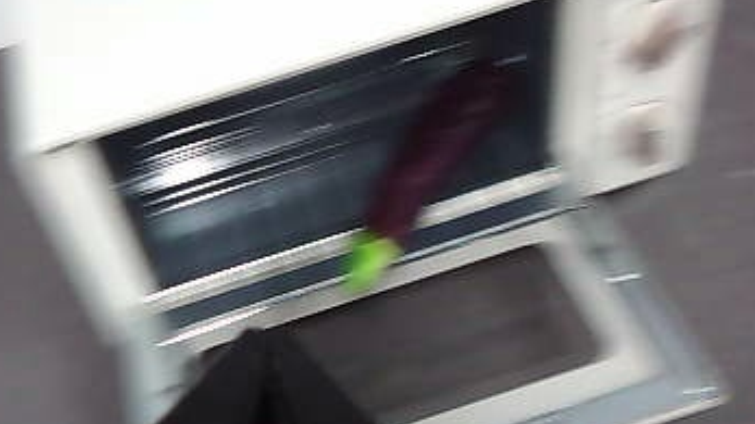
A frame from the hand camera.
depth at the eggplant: 56.2 centimetres.
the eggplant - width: 3.3 centimetres.
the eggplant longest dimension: 14.8 centimetres.
